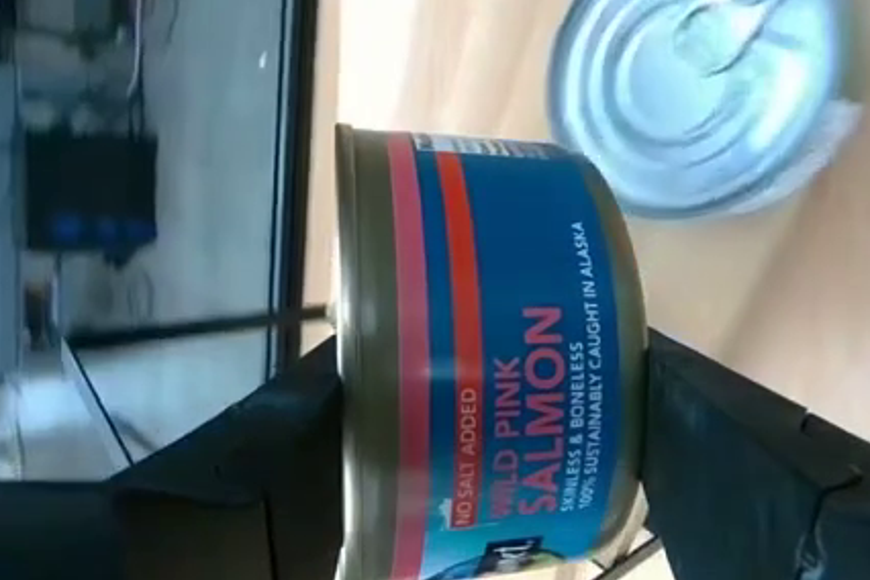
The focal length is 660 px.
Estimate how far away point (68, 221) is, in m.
2.73
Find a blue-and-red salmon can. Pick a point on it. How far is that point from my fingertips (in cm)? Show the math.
Where the fingertips would meet: pixel (487, 367), depth ≈ 11.0 cm
Blue-and-red salmon can: pixel (487, 364), depth ≈ 8.7 cm
Forward = object depth - fingertip depth = 8.7 - 11.0 = -2.3 cm
Right of the fingertips ≈ -0.2 cm
Down from the fingertips ≈ -0.4 cm
Straight-line distance = sqrt(forward^2 + right^2 + down^2) = sqrt((-2.3)^2 + (-0.2)^2 + (-0.4)^2) = 2.3 cm
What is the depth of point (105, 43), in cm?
270.0
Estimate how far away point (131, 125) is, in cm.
268.9
